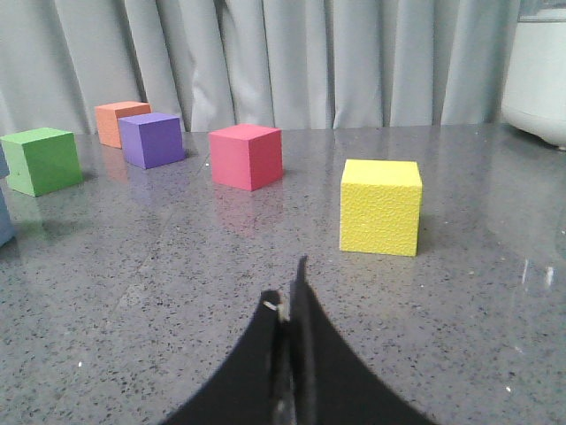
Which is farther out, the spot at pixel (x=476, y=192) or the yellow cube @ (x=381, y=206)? the spot at pixel (x=476, y=192)
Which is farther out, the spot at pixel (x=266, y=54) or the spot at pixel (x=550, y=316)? the spot at pixel (x=266, y=54)
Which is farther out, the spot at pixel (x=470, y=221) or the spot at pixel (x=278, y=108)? the spot at pixel (x=278, y=108)
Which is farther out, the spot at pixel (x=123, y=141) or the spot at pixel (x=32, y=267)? the spot at pixel (x=123, y=141)
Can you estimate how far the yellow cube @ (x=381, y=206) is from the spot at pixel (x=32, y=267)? 0.276 m
